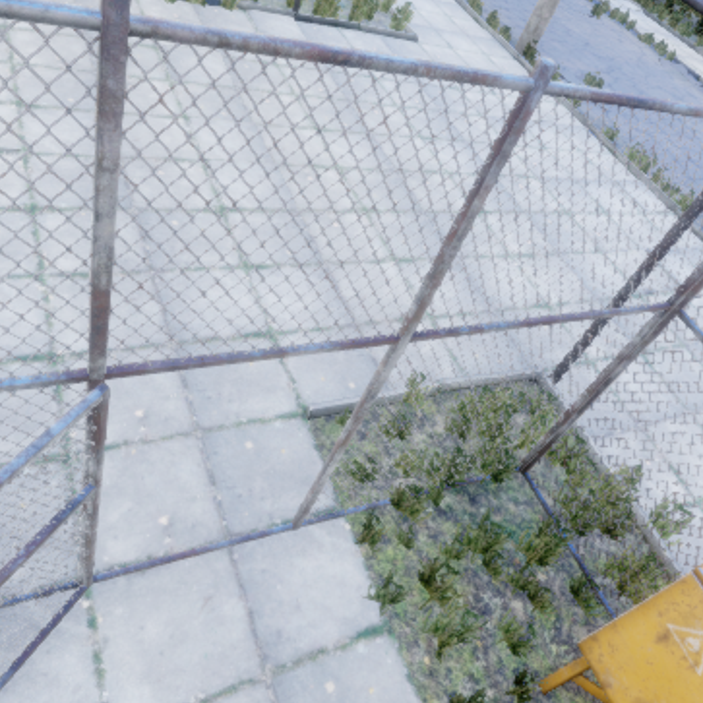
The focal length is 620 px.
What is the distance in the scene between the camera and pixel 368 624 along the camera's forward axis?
488 cm

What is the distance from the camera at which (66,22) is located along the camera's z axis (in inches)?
62.2

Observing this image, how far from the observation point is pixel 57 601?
4.39 meters

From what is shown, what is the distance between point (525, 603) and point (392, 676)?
139 cm

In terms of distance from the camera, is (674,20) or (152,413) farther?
(674,20)

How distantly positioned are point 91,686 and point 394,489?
2.69 meters

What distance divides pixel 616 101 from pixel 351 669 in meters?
4.11

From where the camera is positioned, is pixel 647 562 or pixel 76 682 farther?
pixel 647 562

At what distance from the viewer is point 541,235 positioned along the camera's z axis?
9.54 m

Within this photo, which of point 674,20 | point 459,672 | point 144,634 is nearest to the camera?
point 144,634

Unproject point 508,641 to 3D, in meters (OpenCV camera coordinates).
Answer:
(1.28, 2.32, 5.07)

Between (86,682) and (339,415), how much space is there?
2.87m

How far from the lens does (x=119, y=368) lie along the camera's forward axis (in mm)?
2747

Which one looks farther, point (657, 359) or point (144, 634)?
point (657, 359)

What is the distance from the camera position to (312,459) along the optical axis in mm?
5663

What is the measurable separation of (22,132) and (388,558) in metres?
6.33

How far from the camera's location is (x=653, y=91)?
16874 mm

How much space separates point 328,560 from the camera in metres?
5.11

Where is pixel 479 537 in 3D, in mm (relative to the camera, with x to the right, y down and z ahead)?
(1114, 1578, 5374)

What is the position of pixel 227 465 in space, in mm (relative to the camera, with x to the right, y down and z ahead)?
(-1026, 945, 5386)

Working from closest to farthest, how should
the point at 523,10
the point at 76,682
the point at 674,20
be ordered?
1. the point at 76,682
2. the point at 523,10
3. the point at 674,20

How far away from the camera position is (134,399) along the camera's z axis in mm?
5528

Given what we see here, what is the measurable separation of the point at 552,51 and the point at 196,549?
16565mm
